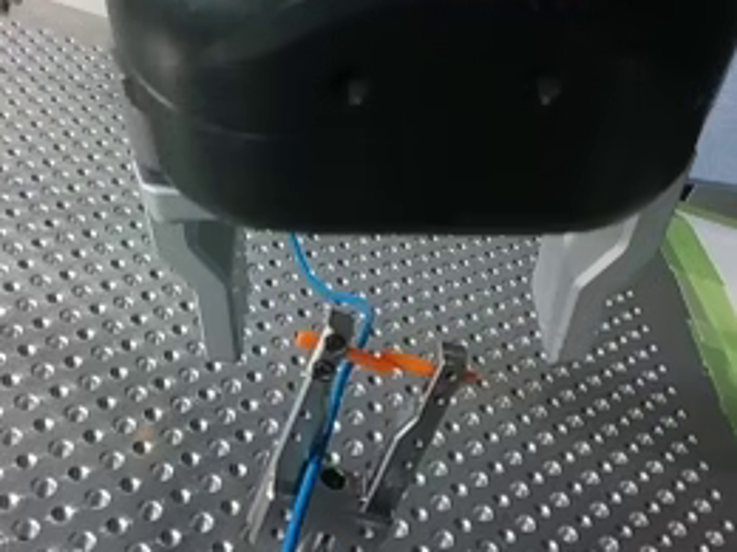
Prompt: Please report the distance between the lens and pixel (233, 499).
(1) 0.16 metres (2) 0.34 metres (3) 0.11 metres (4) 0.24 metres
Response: (2) 0.34 metres

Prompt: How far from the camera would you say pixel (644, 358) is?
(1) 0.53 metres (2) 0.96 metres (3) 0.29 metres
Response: (1) 0.53 metres

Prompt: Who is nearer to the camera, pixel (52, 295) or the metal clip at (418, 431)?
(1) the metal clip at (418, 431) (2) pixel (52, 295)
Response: (1) the metal clip at (418, 431)

